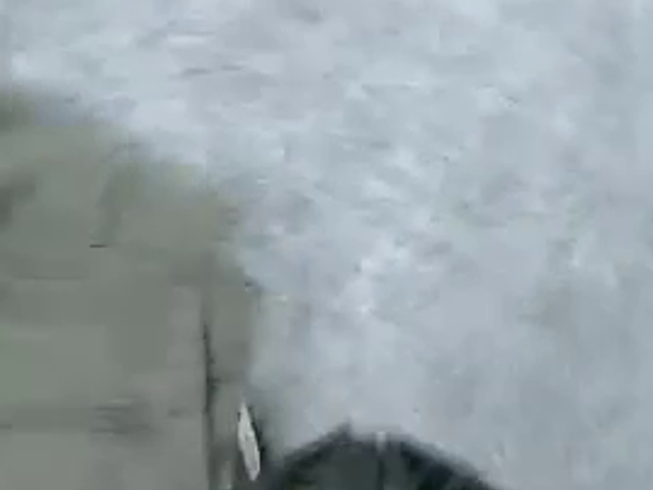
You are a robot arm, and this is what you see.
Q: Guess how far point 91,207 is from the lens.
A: Around 0.222 m
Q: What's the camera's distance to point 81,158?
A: Around 0.222 m
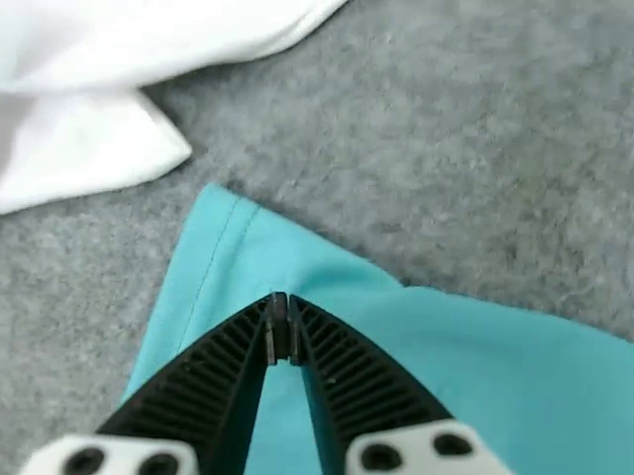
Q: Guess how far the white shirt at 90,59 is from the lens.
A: Around 0.126 m
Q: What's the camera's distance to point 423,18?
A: Around 0.153 m
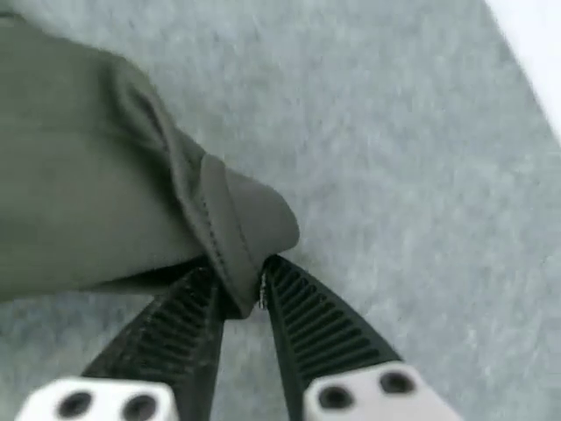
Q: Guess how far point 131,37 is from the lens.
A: Around 0.190 m
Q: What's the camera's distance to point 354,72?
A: Around 0.239 m
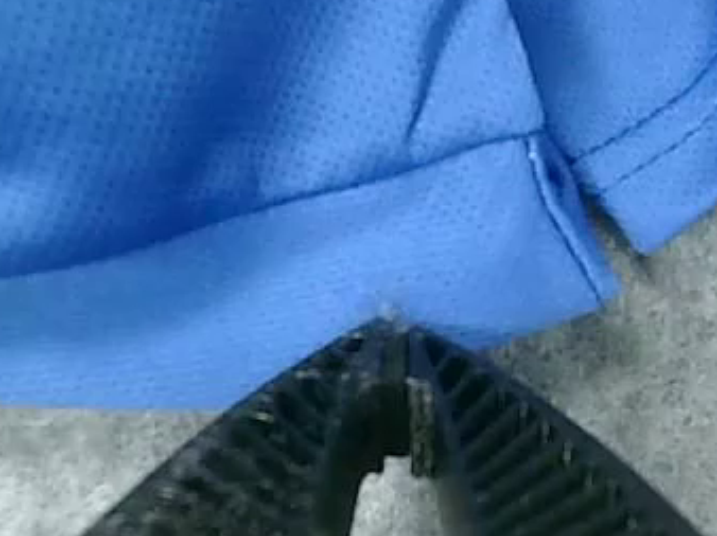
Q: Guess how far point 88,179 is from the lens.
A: Around 0.127 m
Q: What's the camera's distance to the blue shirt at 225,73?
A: Around 0.124 m
